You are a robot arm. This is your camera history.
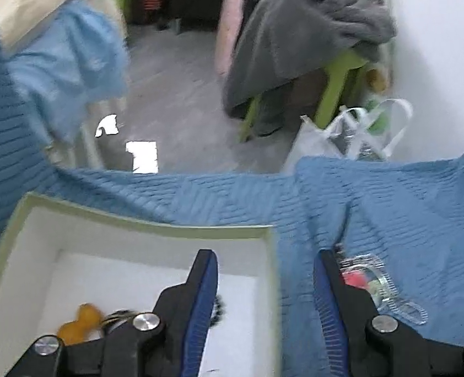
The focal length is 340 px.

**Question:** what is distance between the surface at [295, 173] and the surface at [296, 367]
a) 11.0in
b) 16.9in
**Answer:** a) 11.0in

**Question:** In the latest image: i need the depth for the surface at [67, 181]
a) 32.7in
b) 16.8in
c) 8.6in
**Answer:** b) 16.8in

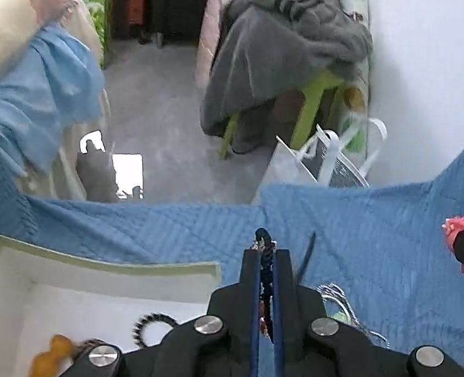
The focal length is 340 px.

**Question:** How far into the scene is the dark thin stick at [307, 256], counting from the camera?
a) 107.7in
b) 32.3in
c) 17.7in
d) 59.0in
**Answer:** c) 17.7in

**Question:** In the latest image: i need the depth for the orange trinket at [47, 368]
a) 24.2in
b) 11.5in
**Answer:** b) 11.5in

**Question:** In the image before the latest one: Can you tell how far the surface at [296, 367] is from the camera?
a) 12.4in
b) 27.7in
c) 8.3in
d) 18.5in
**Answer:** a) 12.4in

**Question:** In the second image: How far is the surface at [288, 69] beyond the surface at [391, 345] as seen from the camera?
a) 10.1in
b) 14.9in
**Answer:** b) 14.9in

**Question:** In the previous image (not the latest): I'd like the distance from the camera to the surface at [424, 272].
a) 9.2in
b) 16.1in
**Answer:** b) 16.1in

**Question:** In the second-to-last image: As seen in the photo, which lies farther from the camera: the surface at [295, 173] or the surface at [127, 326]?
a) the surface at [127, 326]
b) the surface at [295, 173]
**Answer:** b) the surface at [295, 173]

